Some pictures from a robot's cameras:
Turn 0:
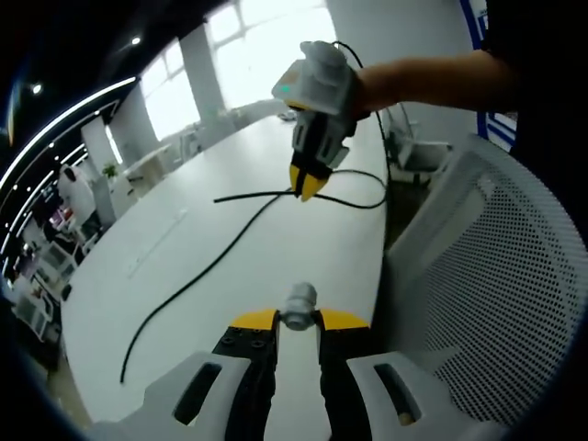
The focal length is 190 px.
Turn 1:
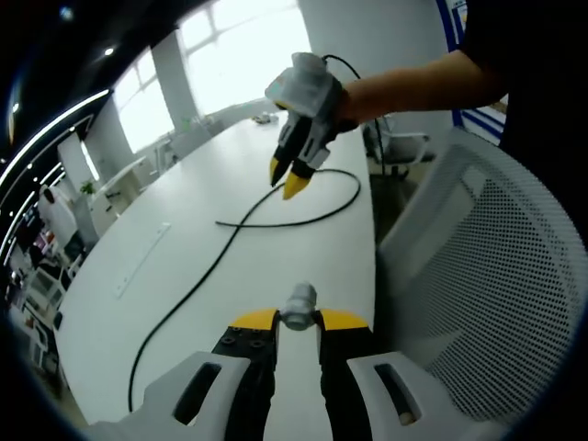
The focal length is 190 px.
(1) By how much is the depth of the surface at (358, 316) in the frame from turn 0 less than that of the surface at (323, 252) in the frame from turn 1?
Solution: 100 mm
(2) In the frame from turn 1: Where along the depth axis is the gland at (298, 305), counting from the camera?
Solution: ~111 mm
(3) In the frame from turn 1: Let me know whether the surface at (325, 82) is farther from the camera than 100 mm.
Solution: yes
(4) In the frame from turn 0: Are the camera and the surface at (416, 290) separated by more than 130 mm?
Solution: yes
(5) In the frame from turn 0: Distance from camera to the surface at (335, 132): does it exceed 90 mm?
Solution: yes
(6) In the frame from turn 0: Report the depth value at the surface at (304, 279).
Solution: ~303 mm
